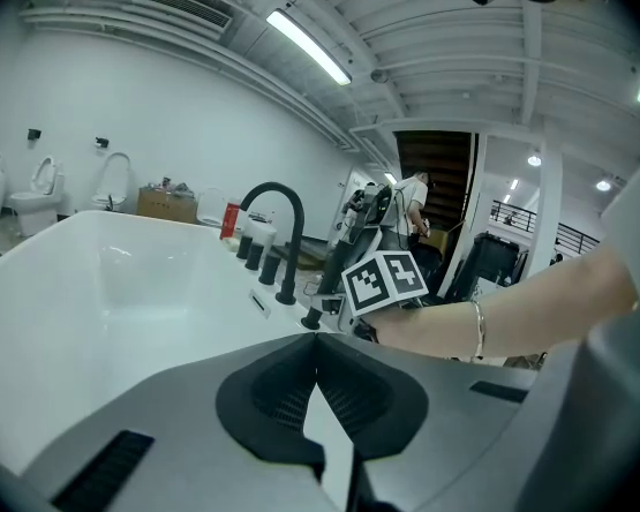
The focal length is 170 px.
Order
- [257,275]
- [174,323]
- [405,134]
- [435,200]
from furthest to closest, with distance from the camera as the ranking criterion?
[435,200] > [405,134] > [174,323] > [257,275]

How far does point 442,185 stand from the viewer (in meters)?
3.36

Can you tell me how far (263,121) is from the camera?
2.65 m

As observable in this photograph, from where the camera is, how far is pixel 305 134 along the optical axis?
3.34m

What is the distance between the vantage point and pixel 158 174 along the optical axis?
188.0 cm

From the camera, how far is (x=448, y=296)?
2.40 m

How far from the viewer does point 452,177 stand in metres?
2.96

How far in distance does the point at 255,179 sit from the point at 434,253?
3.20m

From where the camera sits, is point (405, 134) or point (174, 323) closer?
point (174, 323)

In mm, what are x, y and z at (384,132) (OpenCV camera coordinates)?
(1348, -2534, 3008)

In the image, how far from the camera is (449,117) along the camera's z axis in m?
2.08

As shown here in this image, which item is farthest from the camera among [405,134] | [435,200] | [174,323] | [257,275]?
[435,200]

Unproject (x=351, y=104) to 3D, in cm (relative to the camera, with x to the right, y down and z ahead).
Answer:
(64.2, -300.5, 276.3)

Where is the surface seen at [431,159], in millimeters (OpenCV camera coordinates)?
(2375, -2001, 3035)

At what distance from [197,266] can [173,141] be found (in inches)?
98.11

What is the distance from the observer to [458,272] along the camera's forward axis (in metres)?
2.38

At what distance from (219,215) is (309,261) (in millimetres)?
1852

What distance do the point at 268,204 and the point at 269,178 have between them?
0.54 meters

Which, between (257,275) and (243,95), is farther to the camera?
(243,95)

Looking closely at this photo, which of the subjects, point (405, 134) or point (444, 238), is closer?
point (444, 238)

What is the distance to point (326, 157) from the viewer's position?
3.99 metres

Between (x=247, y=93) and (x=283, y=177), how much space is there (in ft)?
5.73

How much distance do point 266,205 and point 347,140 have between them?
2416mm
